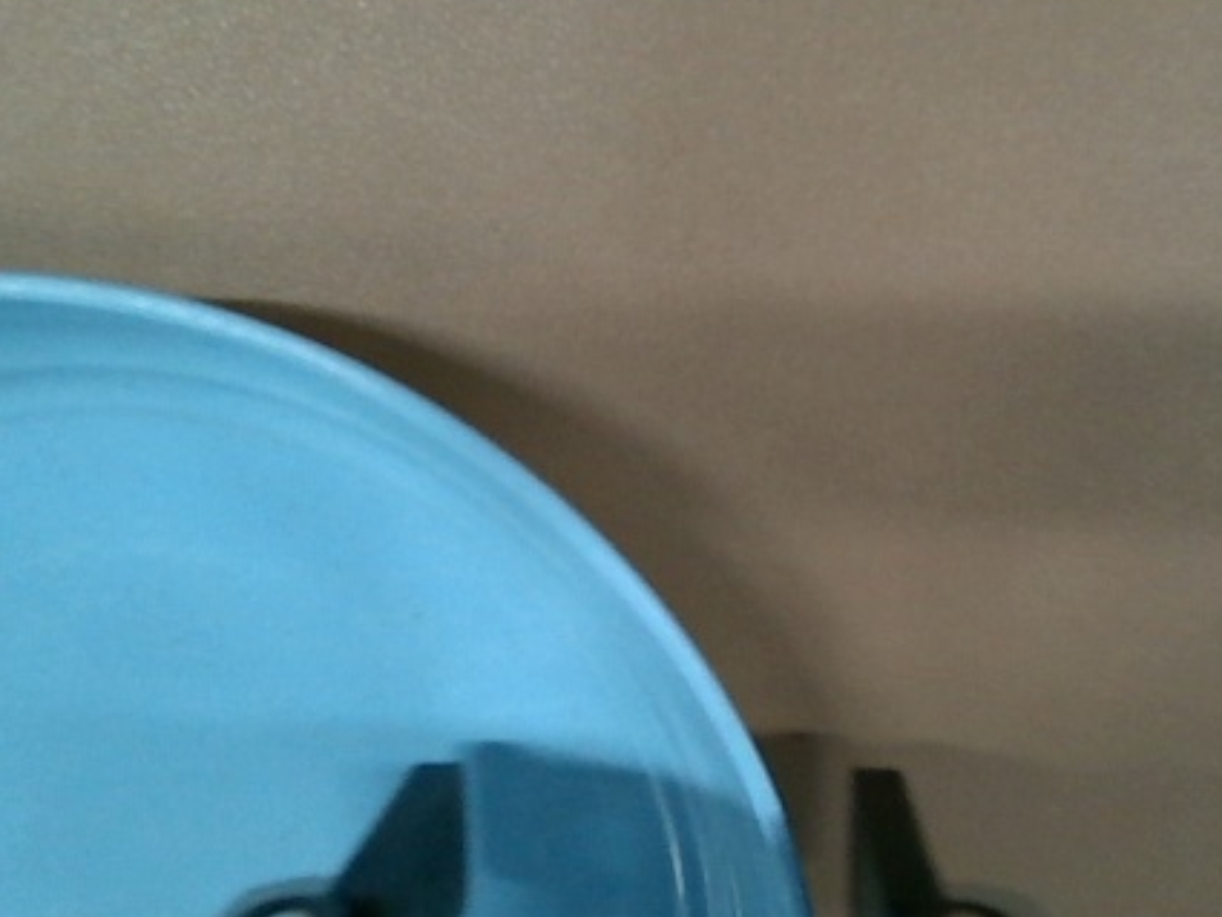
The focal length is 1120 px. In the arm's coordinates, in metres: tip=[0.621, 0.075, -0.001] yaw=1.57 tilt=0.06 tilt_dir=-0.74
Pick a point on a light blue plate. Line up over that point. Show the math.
Light blue plate: pixel (165, 576)
Going straight down, the gripper lands at: (664, 826)
Offset right in the image ≈ -0.067 m
Offset up in the image ≈ 0.041 m
Image right, in the arm's axes = (cos(yaw), sin(yaw)) = (cos(1.57), sin(1.57)) = (0.001, 1.000)
Image up, in the arm's axes = (-sin(yaw), cos(yaw)) = (-1.000, 0.001)
Move = offset right × image right + offset up × image up = -0.067 × (0.001, 1.000) + 0.041 × (-1.000, 0.001) = (-0.041, -0.067) m
Target = tip + move = (0.621, 0.075) + (-0.041, -0.067) = (0.580, 0.008) m
Length of the move = √((-0.041)² + (-0.067)²) = 0.079 m
Lined up already (within 0.02 m)? 0.079 ≥ 0.02, so no
